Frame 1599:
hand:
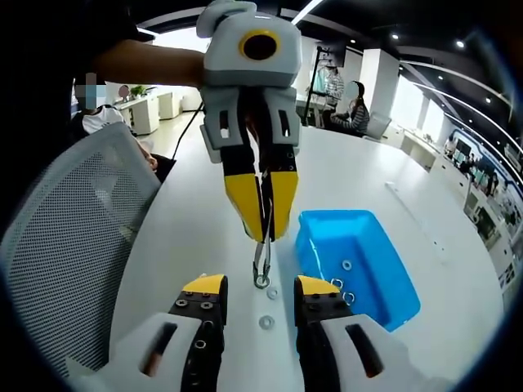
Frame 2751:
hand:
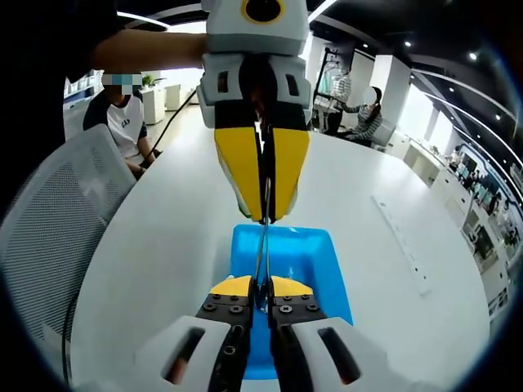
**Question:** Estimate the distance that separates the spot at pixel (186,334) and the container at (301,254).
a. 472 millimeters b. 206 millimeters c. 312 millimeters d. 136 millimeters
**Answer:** b

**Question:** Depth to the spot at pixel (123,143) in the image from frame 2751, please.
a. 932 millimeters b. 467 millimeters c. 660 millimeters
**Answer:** c

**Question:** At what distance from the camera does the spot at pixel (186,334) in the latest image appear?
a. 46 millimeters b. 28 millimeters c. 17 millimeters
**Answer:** a

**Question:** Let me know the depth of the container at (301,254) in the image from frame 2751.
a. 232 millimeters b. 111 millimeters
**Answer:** a

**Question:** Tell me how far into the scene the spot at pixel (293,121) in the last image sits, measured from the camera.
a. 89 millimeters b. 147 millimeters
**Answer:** a

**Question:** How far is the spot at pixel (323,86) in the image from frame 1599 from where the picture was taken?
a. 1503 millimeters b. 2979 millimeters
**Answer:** a

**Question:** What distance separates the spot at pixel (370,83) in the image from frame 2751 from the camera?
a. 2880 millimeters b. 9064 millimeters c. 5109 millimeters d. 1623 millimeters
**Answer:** a

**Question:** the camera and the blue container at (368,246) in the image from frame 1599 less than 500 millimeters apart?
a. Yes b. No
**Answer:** a

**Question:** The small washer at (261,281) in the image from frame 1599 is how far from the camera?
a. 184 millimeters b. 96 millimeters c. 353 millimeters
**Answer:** a

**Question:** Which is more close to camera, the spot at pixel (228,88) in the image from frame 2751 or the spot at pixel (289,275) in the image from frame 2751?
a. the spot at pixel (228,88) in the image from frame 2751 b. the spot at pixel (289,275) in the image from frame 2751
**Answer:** a

